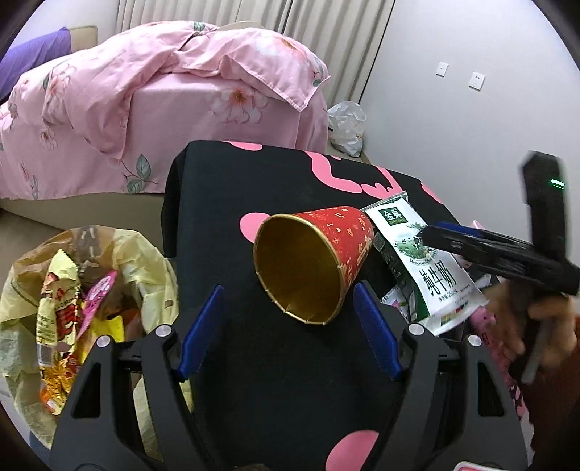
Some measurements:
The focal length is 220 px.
Operator: does the camera sit more than 0.51m from point 388,209
Robot: no
Operator: Is point 141,211 at a shallower depth than point 302,392?
Robot: no
Operator: Is point 300,309 nearer to the camera than point 296,79, or the other way round?
Robot: point 300,309
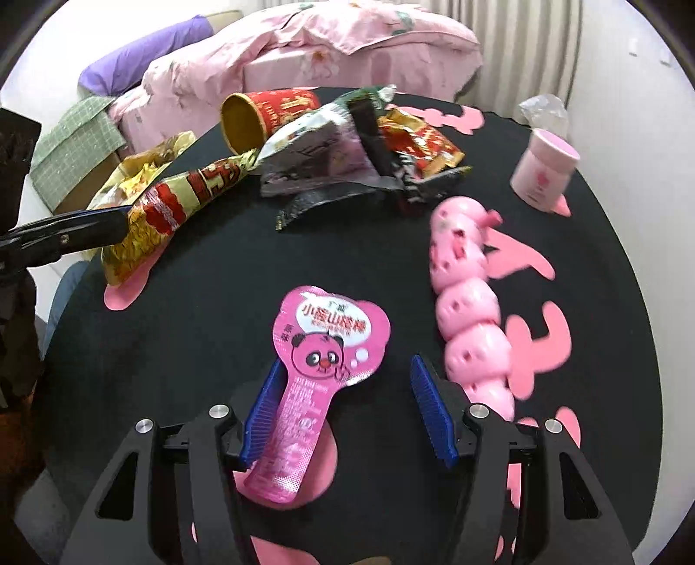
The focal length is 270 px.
Operator: does the camera sit more than 0.1m from point 239,176
Robot: yes
Operator: Is point 253,219 at a shallower depth than point 380,369?
Robot: no
Operator: Is point 575,230 nearer to the camera than point 233,327, or the other way round?
Robot: point 233,327
